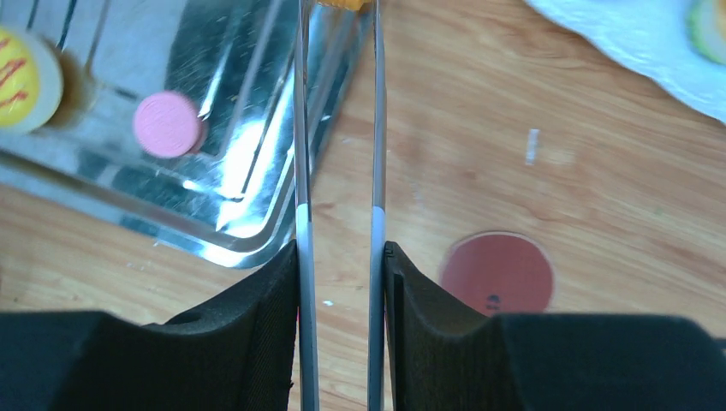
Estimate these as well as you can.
the pink biscuit - width (inches):
1.8
